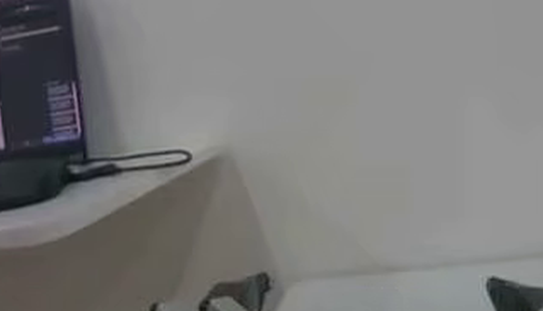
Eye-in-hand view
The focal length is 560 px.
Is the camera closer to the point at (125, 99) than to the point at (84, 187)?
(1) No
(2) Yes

1

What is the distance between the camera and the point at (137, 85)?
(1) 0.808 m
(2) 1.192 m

1

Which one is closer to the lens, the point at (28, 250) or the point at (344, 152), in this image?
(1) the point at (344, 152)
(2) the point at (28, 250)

1

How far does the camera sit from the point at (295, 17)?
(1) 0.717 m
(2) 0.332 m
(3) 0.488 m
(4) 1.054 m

1

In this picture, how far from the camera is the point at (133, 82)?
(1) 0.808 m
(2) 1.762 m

1

